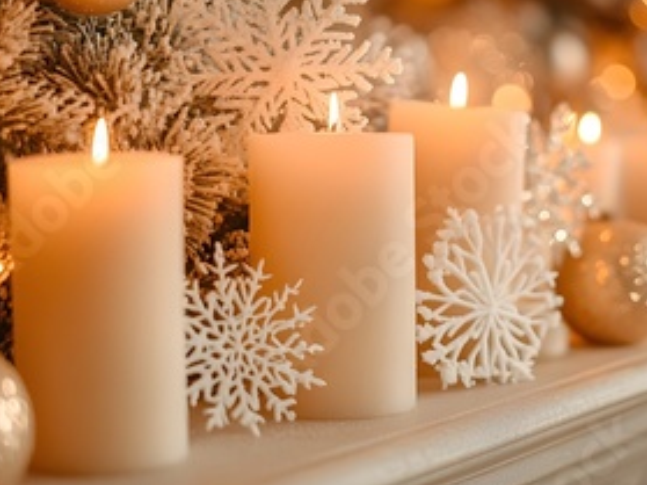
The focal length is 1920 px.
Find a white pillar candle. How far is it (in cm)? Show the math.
Pixel: (100, 309)
Opposite edges: (98, 131), (110, 472)
Apparent span = √((110 − 98)² + (472 − 131)²) = 341 px
True span ≈ 16.5 cm
Depth = focal length × true span ÷ apparent span = 1920 × 16.5 ÷ 341 = 92.9 cm
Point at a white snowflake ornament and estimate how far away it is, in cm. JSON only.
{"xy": [297, 52], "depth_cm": 110.1}
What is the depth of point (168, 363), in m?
0.945
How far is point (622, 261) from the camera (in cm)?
123.9
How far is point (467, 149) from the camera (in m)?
1.157
